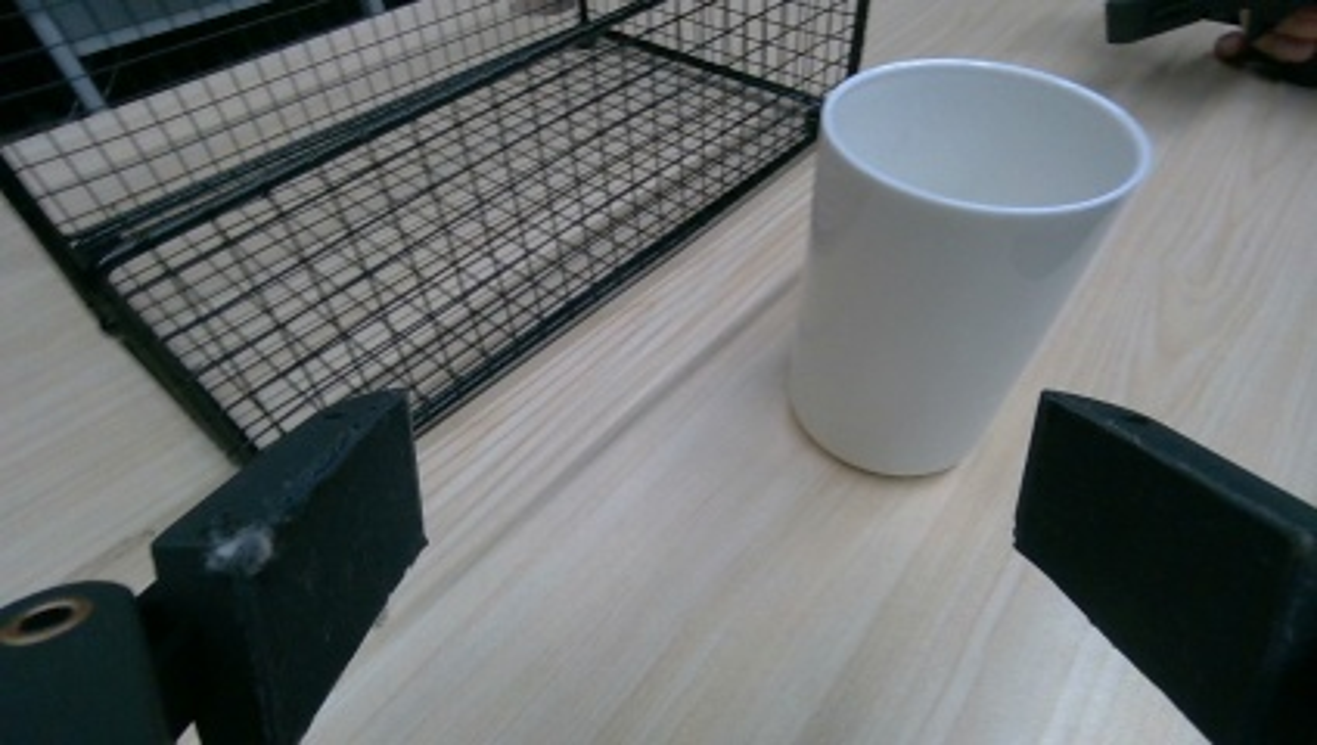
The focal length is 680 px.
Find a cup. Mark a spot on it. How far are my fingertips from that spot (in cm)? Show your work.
Where the fingertips would meet: at (716, 417), depth: about 11.4 cm
Cup: at (955, 262), depth: about 14.3 cm
Ahead = object depth - fingertip depth = 14.3 - 11.4 = 2.9 cm
Right of the fingertips: about 5.3 cm
Down from the fingertips: about -3.1 cm
Straight-line distance = sqrt(ahead^2 + right^2 + down^2) = sqrt(2.9^2 + 5.3^2 + (-3.1)^2) = 6.8 cm
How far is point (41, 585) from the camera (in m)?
0.191
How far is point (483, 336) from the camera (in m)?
0.252
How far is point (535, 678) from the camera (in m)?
0.170
